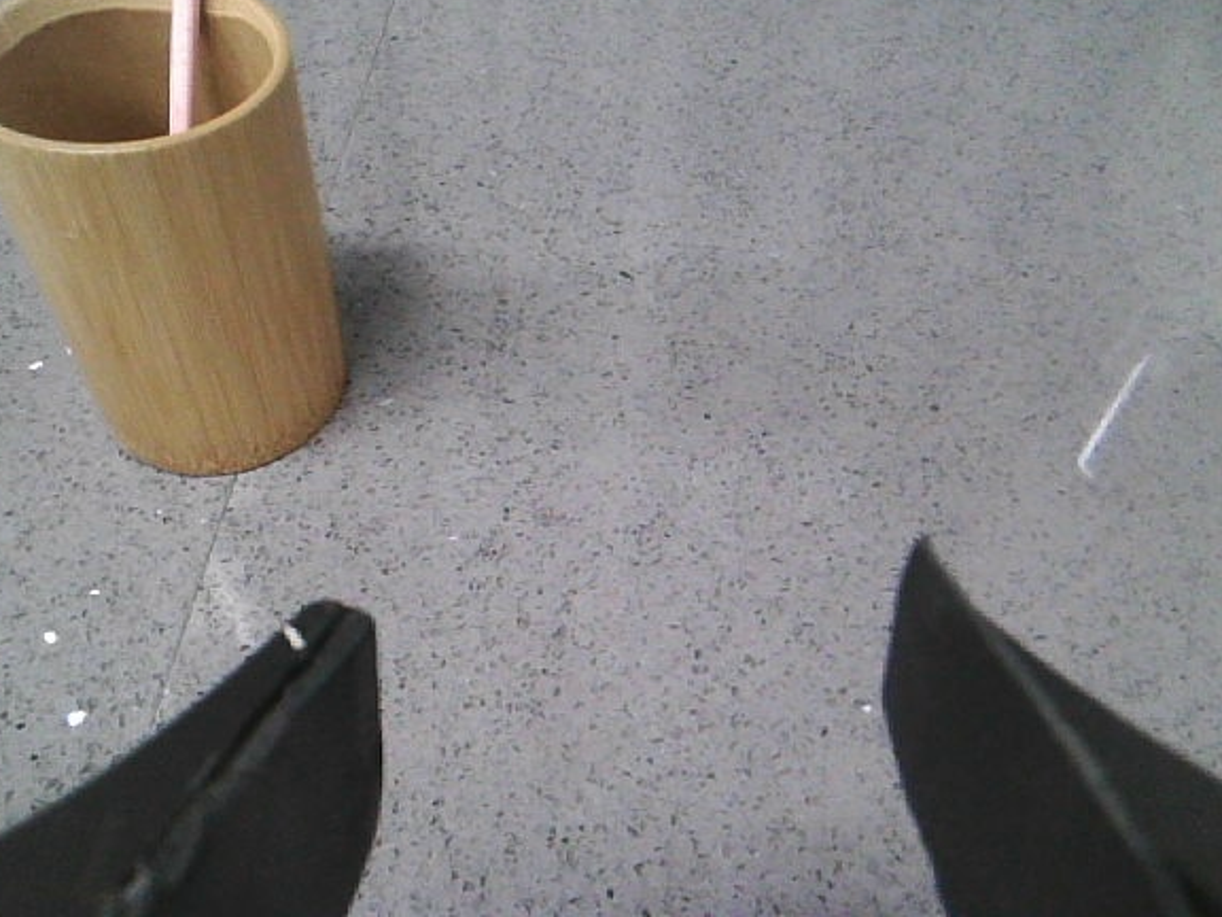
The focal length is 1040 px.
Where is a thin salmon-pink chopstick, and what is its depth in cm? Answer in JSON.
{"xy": [181, 20], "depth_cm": 28.6}
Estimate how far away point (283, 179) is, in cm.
27.9
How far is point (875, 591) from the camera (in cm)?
32.9
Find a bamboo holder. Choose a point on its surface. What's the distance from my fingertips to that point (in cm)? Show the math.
Where the fingertips would meet: at (633, 669), depth ≈ 11.7 cm
Bamboo holder: at (177, 253), depth ≈ 26.7 cm
Forward = object depth - fingertip depth = 26.7 - 11.7 = 15.0 cm
Right of the fingertips ≈ -11.2 cm
Down from the fingertips ≈ -6.5 cm
Straight-line distance = sqrt(forward^2 + right^2 + down^2) = sqrt(15.0^2 + (-11.2)^2 + (-6.5)^2) = 19.8 cm
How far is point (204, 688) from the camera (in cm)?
29.6
